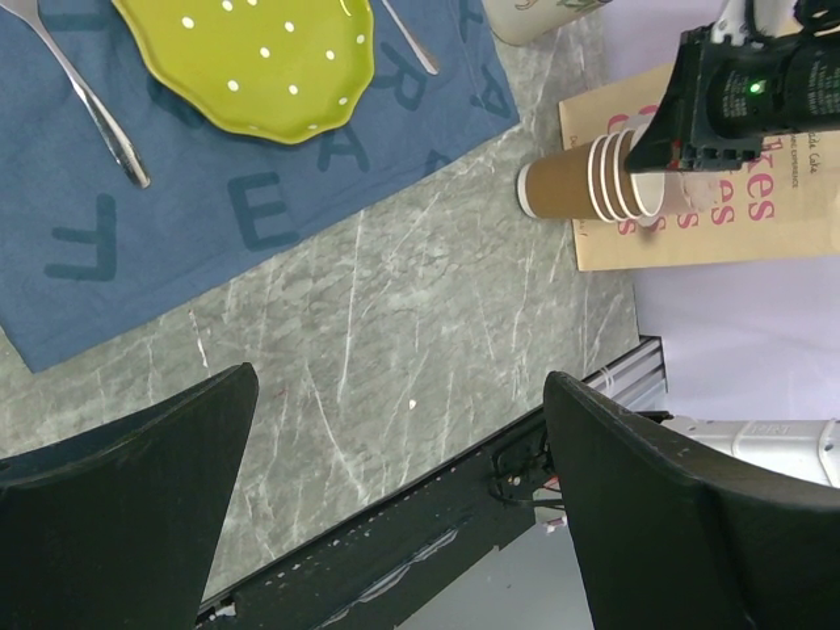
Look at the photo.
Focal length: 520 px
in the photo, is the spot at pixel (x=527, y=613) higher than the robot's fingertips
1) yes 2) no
2) no
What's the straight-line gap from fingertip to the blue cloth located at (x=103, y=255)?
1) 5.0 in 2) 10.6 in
2) 10.6 in
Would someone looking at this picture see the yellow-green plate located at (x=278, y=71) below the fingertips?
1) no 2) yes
1) no
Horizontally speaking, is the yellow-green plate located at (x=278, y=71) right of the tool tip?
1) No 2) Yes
1) No
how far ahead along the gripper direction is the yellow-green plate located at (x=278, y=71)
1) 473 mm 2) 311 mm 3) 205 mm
2) 311 mm
